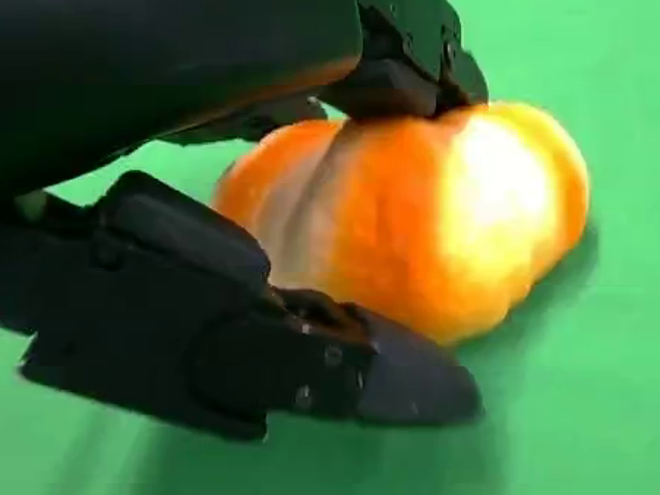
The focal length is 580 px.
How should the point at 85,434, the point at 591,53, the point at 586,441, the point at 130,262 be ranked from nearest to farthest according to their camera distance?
the point at 130,262, the point at 586,441, the point at 85,434, the point at 591,53

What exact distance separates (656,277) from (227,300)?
0.394 feet

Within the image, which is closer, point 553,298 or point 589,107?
point 553,298

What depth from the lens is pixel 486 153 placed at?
133 millimetres

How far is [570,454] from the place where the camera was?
0.124 metres

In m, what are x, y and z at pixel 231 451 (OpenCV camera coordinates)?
(-0.024, 0.051, 0.148)

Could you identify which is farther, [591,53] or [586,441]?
[591,53]

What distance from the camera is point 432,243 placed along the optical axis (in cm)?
12.3

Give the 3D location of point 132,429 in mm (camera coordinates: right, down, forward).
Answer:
(-53, 49, 161)

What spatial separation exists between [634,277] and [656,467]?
0.053m

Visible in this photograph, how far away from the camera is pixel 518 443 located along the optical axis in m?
0.129

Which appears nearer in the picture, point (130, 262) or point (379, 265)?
point (130, 262)

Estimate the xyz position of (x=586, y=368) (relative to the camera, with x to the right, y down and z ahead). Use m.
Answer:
(0.062, 0.030, 0.137)

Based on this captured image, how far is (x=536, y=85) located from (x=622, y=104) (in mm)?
36

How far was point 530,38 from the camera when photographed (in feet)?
0.829

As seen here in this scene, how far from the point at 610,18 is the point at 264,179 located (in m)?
0.197

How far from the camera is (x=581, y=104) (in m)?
0.210

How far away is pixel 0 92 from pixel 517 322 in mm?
129

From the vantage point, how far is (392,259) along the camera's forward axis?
0.410ft

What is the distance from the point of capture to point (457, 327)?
0.129m

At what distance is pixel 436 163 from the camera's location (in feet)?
0.415

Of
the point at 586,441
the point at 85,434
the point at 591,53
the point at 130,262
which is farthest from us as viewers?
the point at 591,53
